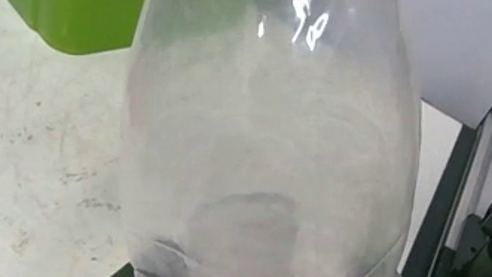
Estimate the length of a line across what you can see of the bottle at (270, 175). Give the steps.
True span ~ 4.5 cm
Edges: (121, 175), (413, 175)
Apparent span = 413 - 121 = 292 px
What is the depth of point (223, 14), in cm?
8.3
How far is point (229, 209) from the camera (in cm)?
9.0
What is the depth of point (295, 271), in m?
0.095
